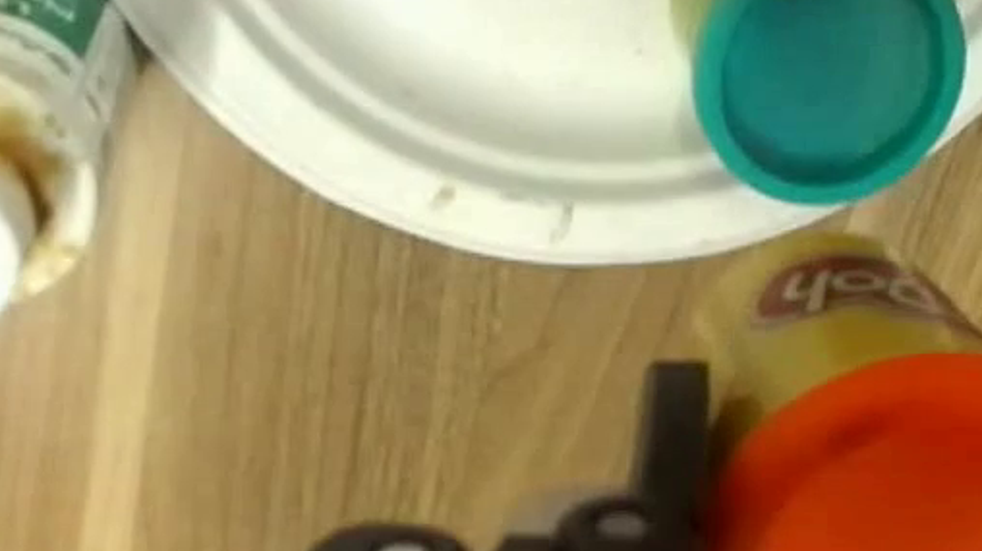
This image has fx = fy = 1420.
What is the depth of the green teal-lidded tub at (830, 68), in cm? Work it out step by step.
Actual size ≈ 5.1 cm
Edges: (693, 65), (965, 65)
Size in the image = 965 - 693 = 272 px
Distance = focal length × actual size / size in the image = 1420 × 5.1 / 272 = 26.6 cm
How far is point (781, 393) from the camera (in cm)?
14.7
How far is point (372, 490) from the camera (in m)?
0.347
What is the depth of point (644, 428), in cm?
14.6
